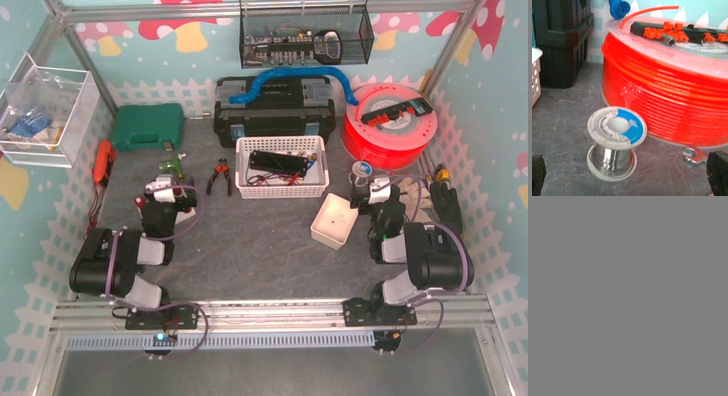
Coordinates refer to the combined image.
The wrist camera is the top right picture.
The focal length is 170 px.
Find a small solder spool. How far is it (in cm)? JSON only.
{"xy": [615, 146], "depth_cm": 15.8}
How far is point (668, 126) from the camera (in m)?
0.235
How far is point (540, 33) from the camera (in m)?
0.253
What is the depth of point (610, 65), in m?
0.261
